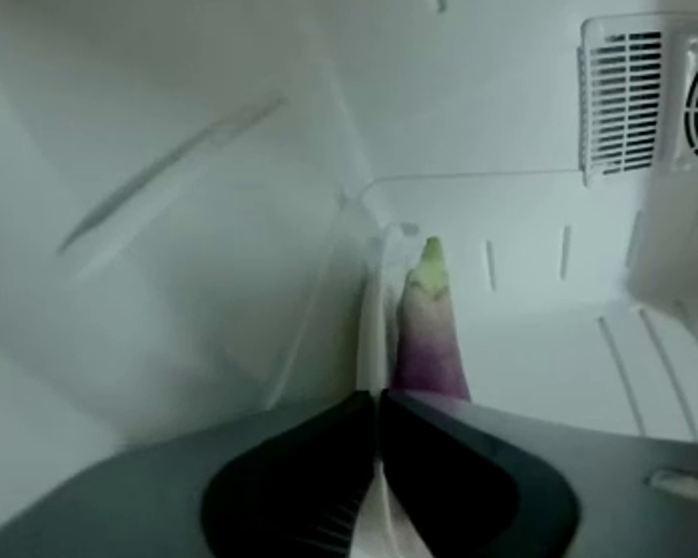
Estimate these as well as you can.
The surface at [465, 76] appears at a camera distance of 5 inches.
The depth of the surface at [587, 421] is 7 inches.
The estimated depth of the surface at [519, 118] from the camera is 6 inches.
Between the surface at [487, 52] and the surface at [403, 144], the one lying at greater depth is the surface at [403, 144].
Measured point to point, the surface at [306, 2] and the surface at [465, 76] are 4 inches apart.
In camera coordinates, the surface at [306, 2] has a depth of 5 inches.
